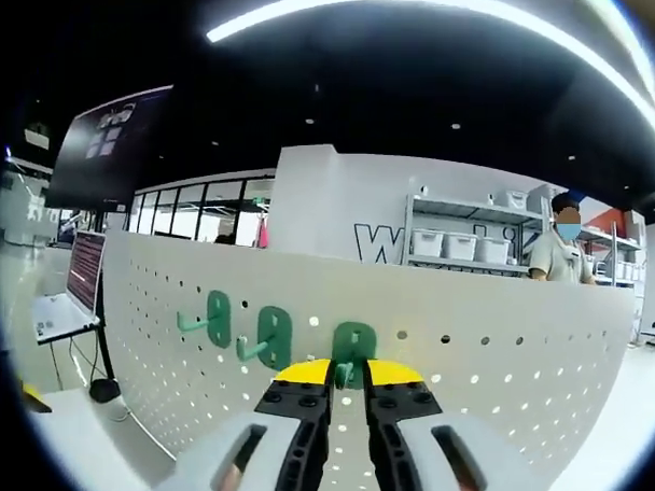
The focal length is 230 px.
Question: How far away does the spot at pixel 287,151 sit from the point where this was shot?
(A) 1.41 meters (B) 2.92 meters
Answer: B

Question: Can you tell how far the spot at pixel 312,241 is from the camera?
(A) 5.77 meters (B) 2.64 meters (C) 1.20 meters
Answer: B

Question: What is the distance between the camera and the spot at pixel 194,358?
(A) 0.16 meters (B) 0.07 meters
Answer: A

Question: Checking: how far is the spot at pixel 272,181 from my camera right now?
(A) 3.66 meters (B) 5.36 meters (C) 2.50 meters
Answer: A

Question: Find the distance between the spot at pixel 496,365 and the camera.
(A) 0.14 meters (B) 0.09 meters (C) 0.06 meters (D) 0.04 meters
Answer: B

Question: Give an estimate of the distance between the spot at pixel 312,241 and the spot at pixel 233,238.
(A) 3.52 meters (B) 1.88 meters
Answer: B

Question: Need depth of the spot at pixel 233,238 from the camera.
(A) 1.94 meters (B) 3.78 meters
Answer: B

